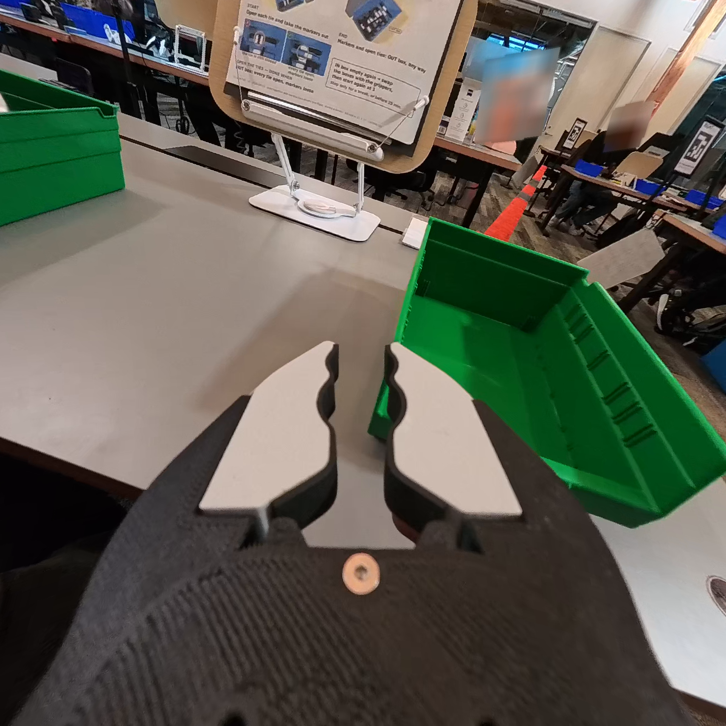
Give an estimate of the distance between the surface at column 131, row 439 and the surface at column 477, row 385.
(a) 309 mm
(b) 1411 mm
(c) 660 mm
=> (a) 309 mm
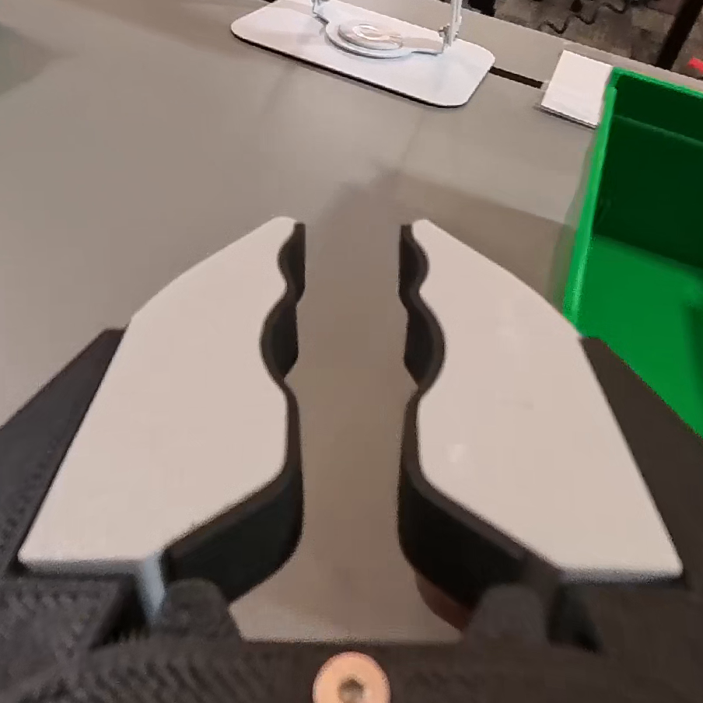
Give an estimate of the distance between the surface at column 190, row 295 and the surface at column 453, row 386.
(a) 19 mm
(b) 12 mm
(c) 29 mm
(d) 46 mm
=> (d) 46 mm
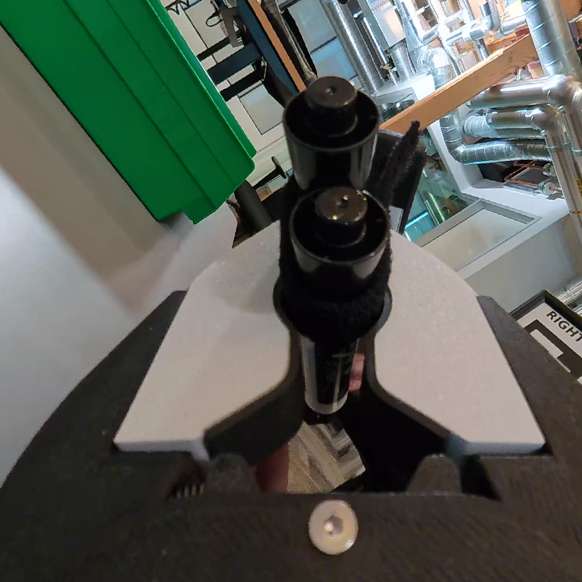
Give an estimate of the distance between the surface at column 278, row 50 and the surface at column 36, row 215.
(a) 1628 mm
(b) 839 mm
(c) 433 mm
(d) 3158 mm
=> (a) 1628 mm
